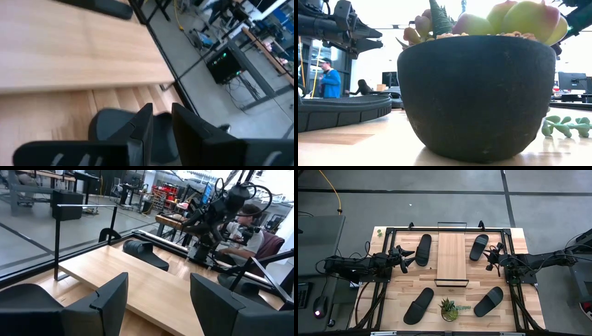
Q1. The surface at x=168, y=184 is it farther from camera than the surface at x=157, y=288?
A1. Yes

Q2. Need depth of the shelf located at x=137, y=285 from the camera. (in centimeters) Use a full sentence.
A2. The shelf located at x=137, y=285 is at a depth of 36.8 cm.

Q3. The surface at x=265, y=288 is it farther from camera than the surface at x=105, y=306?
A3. Yes

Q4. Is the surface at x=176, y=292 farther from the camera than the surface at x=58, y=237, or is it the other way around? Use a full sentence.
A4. Between the surface at x=58, y=237 and the surface at x=176, y=292, the one that lies farther from the camera is the surface at x=176, y=292.

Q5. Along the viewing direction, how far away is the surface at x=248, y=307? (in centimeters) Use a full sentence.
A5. The distance between the lens and the surface at x=248, y=307 is 5.9 cm.

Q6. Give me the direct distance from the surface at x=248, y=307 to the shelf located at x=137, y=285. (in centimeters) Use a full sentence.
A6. The shelf located at x=137, y=285 lies at a distance from the surface at x=248, y=307 of about 32.0 cm.

